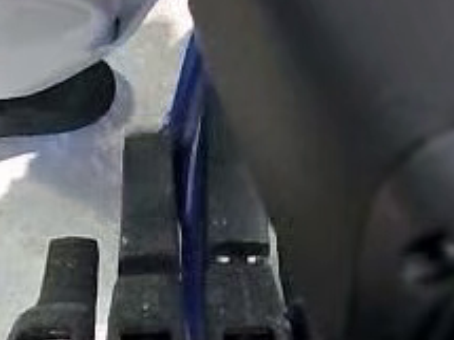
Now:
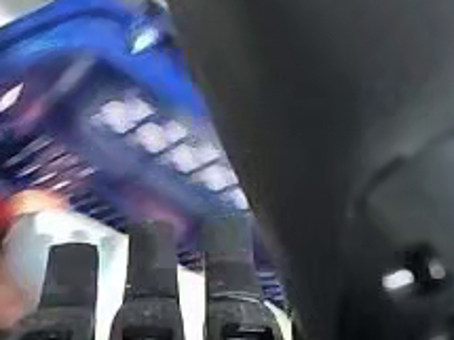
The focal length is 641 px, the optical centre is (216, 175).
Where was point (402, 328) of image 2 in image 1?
on the gripper
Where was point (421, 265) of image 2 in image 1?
on the gripper
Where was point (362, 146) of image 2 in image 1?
on the gripper
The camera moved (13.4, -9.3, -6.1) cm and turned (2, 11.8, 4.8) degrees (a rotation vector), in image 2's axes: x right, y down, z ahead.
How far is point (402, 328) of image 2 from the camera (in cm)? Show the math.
In image 1: it moves with the camera, so can't triangulate
Estimated depth ≈ 5.5 cm
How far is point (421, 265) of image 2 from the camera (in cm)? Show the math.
In image 1: it moves with the camera, so can't triangulate
Estimated depth ≈ 5.3 cm
